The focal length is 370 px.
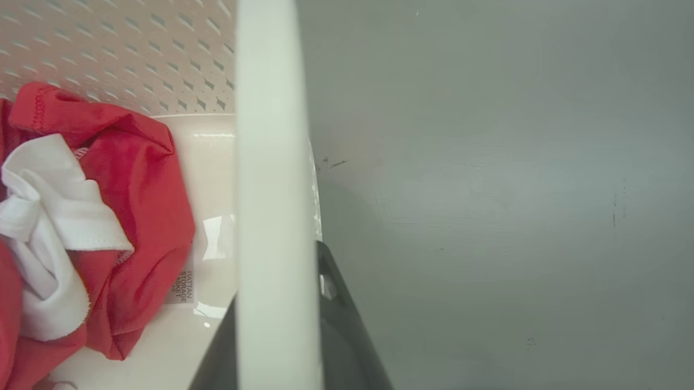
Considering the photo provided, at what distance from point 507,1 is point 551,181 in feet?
0.475

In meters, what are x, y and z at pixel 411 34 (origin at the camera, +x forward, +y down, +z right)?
(0.318, -0.126, 0.050)

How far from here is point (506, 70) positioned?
1.038 ft

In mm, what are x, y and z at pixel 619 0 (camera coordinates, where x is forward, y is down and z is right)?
(324, -151, 212)

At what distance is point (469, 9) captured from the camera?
320 millimetres

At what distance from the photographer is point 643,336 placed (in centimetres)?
29.5

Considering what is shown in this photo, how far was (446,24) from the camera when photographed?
0.319 meters

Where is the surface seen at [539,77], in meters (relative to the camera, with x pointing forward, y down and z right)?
(0.315, -0.089, 0.149)

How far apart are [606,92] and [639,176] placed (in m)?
0.069

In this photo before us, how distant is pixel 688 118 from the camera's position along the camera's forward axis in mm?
310

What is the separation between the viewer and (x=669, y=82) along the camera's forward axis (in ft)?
1.034

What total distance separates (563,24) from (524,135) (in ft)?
0.296

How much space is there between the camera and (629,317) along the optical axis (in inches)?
11.69

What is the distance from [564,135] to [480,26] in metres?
0.108

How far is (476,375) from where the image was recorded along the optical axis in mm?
297

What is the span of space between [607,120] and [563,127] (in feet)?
0.112

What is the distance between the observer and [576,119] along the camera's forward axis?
31.3 cm

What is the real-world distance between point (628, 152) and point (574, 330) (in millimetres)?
144
